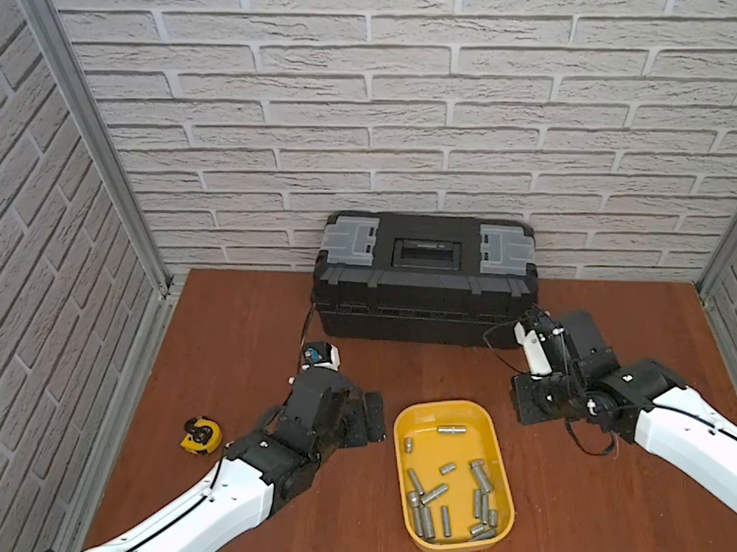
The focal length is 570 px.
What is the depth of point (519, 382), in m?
0.744
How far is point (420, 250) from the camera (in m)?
1.050
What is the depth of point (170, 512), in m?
0.507
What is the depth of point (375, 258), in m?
1.024
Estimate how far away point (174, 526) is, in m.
0.496
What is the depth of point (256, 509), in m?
0.563
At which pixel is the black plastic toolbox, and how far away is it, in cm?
(389, 277), 100.5 cm
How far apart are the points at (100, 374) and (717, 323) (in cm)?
125.1
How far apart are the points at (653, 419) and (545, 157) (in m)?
0.644
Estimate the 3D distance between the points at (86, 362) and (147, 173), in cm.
36.5
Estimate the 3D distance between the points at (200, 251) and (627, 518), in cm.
97.1
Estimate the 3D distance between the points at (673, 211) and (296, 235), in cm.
76.3
